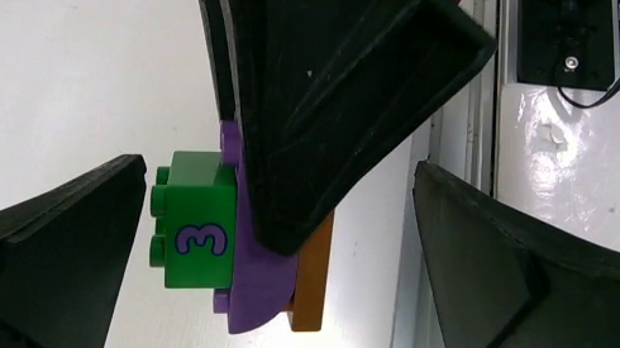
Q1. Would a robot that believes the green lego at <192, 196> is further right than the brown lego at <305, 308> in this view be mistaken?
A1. Yes

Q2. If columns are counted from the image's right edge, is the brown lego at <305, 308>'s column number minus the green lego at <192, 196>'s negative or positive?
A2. Negative

